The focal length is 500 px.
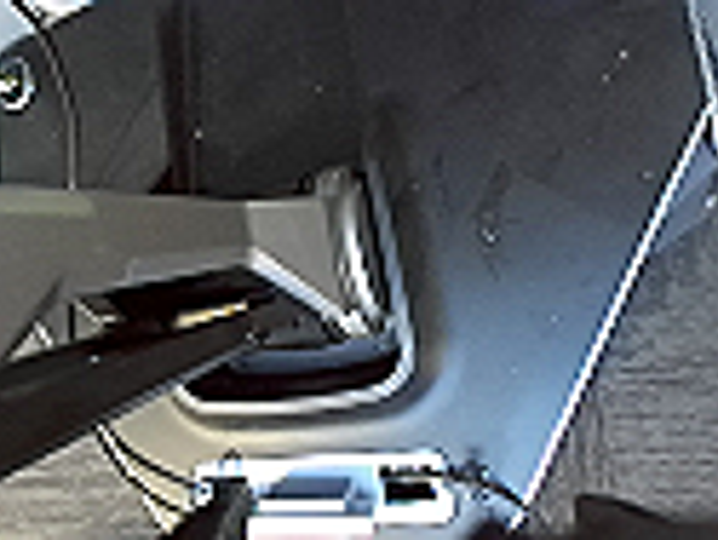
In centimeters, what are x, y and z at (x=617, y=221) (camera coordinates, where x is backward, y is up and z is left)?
(-35.9, 3.4, -18.0)

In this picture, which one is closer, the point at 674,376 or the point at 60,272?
the point at 60,272

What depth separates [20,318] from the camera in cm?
11.9

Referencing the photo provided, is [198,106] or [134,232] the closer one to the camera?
[134,232]

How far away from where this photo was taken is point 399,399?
398 mm

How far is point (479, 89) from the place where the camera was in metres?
0.39

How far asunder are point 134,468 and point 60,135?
34.4 centimetres

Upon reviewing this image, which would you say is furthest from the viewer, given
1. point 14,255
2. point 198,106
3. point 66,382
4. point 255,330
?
point 198,106

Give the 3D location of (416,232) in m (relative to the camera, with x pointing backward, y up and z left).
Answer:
(-0.397, 0.029, -0.045)

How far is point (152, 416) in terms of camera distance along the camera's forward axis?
1.507 ft

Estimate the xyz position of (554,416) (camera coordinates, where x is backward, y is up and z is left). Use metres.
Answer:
(-0.368, -0.106, -0.141)

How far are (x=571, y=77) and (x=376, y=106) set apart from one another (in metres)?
0.14

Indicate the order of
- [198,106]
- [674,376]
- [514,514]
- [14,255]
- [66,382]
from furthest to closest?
[674,376] → [198,106] → [514,514] → [66,382] → [14,255]

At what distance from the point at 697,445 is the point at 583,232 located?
0.43m

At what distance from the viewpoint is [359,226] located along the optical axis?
33.4cm

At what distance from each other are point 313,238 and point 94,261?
154 mm

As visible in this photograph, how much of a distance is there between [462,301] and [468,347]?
0.04m

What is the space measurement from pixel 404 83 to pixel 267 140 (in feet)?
0.46

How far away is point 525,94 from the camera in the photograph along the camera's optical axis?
378 mm

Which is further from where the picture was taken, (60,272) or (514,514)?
(514,514)

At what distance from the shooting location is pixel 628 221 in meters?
0.36

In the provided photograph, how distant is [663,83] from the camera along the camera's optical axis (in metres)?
0.35

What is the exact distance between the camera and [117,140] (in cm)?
48.1
